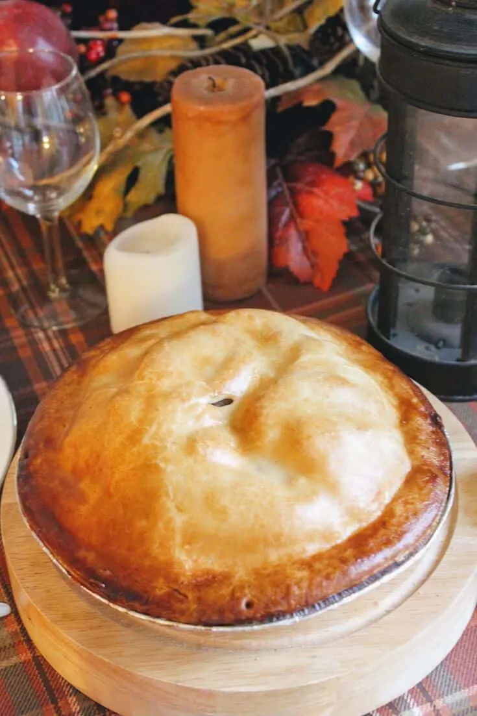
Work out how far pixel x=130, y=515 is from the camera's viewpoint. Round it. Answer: Pixel x=130, y=515 appears at a camera distance of 0.67 m.
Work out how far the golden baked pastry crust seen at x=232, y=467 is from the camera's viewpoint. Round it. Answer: The golden baked pastry crust seen at x=232, y=467 appears at a camera distance of 0.68 m.
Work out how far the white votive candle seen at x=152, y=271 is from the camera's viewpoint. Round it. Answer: The white votive candle seen at x=152, y=271 appears at a camera distance of 0.85 m.
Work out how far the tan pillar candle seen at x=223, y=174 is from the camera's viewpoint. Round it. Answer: The tan pillar candle seen at x=223, y=174 appears at a camera distance of 0.89 m.
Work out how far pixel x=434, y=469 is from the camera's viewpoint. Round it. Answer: Pixel x=434, y=469 appears at a camera distance of 0.70 m.
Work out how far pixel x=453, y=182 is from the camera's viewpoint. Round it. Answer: Pixel x=453, y=182 appears at a camera distance of 0.80 m.
